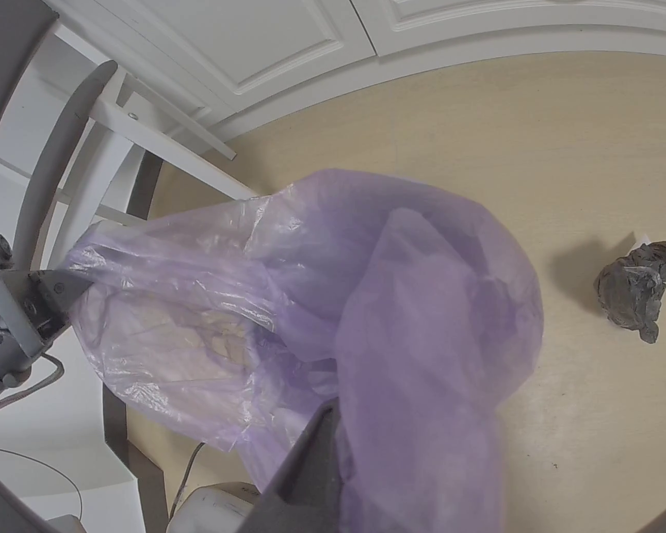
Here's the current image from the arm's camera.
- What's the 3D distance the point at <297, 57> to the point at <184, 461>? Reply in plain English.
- The point at <297, 57> and the point at <184, 461> are 1059 mm apart.
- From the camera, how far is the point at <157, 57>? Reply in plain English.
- From the lens, the point at <157, 57> is about 443 mm away.
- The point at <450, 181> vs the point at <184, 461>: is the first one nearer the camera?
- yes
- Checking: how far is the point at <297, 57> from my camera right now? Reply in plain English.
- From the viewpoint of this photo, the point at <297, 57> is 486 mm away.
